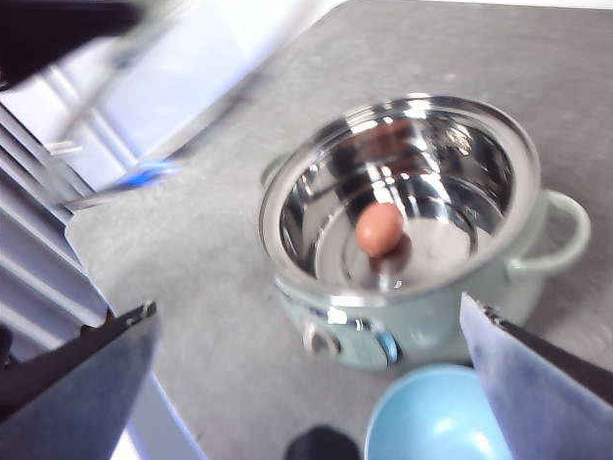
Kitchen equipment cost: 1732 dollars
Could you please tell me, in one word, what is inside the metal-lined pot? Egg
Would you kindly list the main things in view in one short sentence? There is a pale green pot with a shiny metal inside, a brown egg, a light blue bowl and parts of a gripper on a grey surface.
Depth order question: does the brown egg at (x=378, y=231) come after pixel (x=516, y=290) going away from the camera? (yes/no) yes
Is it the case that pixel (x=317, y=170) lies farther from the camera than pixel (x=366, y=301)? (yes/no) yes
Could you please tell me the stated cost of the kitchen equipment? 1732 dollars
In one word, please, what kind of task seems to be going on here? Cooking
